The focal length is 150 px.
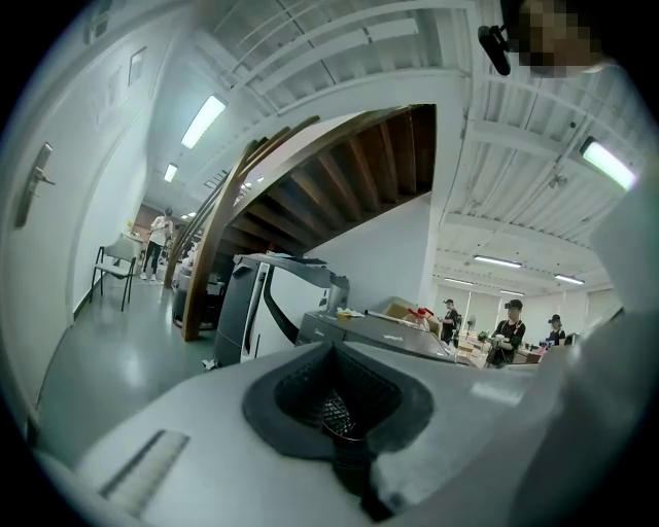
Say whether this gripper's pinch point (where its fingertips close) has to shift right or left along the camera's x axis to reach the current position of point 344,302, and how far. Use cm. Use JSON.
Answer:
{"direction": "right", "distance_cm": 12.9}

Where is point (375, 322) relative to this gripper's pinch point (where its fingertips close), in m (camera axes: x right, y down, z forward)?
(0.226, 0.254, 0.685)

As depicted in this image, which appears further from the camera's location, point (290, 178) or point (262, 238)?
point (262, 238)

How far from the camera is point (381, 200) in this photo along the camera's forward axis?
1872mm

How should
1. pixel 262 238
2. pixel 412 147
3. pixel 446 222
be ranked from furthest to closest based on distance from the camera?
pixel 446 222, pixel 262 238, pixel 412 147

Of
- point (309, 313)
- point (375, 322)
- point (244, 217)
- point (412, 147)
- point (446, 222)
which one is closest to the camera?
point (309, 313)

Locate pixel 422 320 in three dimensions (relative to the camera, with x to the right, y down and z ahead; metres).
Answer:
(0.659, 0.398, 1.003)

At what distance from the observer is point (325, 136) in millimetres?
1024

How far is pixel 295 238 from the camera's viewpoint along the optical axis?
1.975m

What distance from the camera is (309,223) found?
5.873ft

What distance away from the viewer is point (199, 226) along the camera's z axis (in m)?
1.712

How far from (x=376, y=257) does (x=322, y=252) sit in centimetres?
75.6

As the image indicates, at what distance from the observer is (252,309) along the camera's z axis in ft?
2.770

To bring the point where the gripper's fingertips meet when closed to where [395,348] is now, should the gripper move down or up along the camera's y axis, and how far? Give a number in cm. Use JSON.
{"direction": "down", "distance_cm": 20.3}

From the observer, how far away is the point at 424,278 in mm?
1763

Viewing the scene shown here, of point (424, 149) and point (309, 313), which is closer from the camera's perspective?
point (309, 313)

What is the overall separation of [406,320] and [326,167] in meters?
1.379

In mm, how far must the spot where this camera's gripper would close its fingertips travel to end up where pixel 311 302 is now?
823

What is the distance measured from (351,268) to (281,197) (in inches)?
46.39

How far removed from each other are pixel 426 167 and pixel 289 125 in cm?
153.1

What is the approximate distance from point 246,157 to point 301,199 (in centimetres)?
82.4

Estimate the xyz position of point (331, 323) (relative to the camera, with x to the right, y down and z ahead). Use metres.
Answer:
(-0.003, 0.214, 0.555)

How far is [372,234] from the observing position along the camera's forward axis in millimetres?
1951

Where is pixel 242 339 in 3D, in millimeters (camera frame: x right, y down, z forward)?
(-543, 446, 817)

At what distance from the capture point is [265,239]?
177.6 centimetres

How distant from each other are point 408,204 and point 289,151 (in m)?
1.522

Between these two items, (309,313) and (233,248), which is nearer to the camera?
(309,313)
